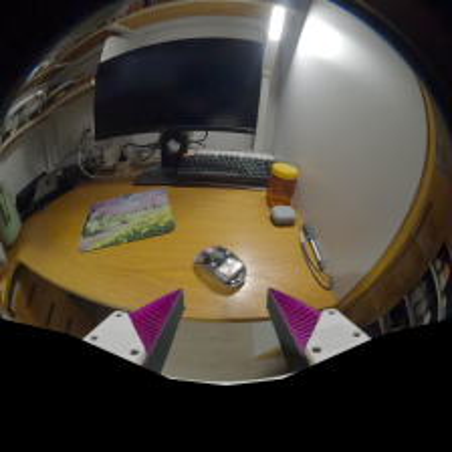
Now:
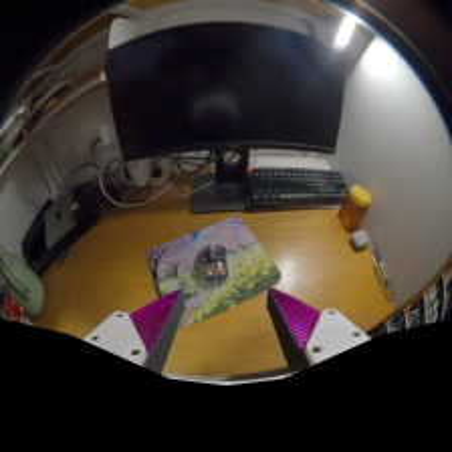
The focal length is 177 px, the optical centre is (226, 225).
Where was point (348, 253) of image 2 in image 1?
[266, 226]
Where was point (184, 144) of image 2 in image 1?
[131, 128]
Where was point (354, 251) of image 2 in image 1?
[274, 225]
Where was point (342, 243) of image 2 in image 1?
[261, 216]
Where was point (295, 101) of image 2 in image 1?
[211, 90]
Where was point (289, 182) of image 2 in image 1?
[216, 164]
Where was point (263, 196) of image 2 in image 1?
[186, 172]
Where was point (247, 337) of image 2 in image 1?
[121, 268]
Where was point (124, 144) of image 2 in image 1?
[96, 127]
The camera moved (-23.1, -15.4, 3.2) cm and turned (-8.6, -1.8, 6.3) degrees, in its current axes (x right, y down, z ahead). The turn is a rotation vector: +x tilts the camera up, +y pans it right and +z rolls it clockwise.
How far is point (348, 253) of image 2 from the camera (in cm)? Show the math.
Same point in image 1: (266, 226)
Lens distortion: too large to triangulate
Depth by eye ≈ 39.8 cm
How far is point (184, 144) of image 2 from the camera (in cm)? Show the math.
Same point in image 1: (131, 128)
Lens distortion: too large to triangulate
Depth by eye ≈ 36.9 cm
